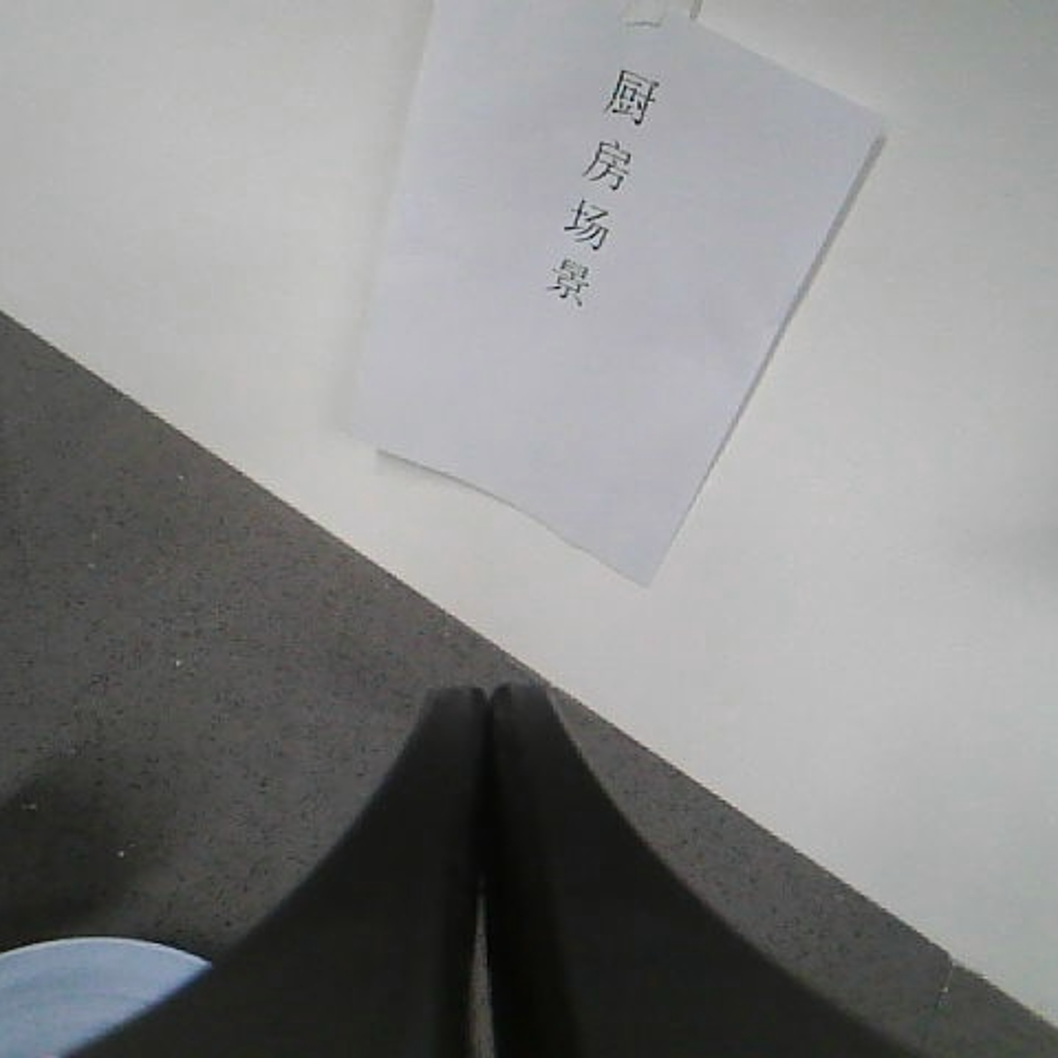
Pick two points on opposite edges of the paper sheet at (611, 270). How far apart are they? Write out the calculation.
Actual size ≈ 21.3 cm
Edges: (403, 163), (769, 352)
Size in pixels = √((769 − 403)² + (352 − 163)²) = 412 px
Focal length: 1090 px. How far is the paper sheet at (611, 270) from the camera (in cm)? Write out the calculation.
Depth = focal length × actual size / size in pixels = 1090 × 21.3 / 412 = 56.4 cm
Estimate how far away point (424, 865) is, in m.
0.08
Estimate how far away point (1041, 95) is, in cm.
42.7
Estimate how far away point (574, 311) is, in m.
0.57
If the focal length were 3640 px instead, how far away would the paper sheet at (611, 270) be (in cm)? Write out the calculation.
Depth = focal length × actual size / size in pixels = 3640 × 21.3 / 412 = 188.2 cm
